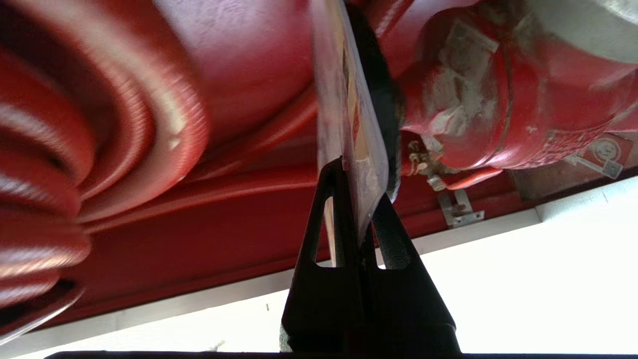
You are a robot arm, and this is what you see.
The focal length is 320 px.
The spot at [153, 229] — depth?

34.0 cm

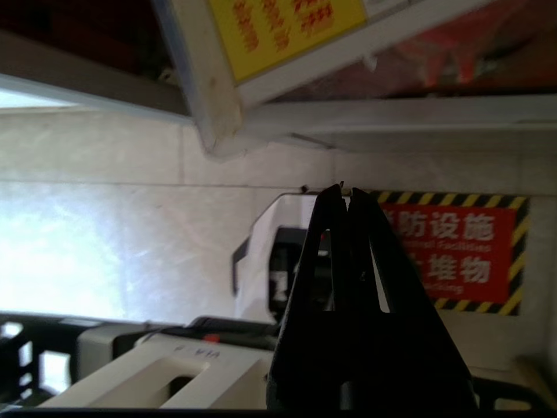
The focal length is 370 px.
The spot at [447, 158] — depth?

117.0 cm

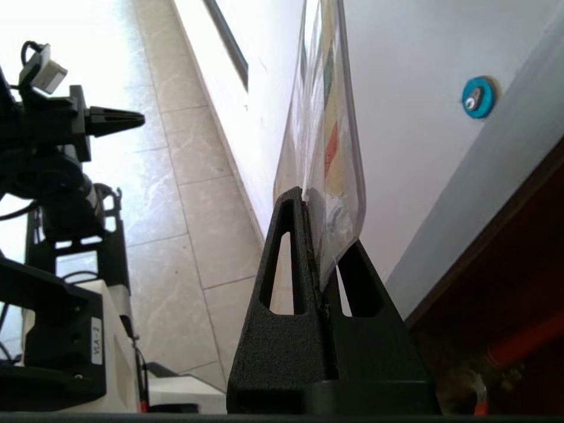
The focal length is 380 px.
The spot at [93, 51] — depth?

260.7 cm

